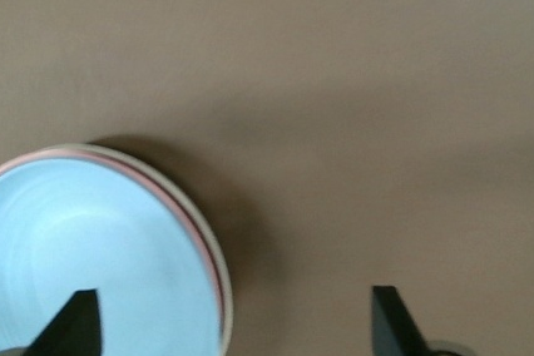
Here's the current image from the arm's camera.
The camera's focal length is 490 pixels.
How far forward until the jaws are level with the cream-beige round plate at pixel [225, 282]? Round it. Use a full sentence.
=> The along-axis distance from the fingertips to the cream-beige round plate at pixel [225, 282] works out to 5 in.
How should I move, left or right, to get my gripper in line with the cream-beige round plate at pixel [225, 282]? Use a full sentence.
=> Relative to the gripper, the cream-beige round plate at pixel [225, 282] is on the left.
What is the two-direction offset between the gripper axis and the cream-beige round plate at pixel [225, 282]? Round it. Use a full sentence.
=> Aligning the claw with the cream-beige round plate at pixel [225, 282] in the end effector's frame takes 1 in to the left and 2 in down.
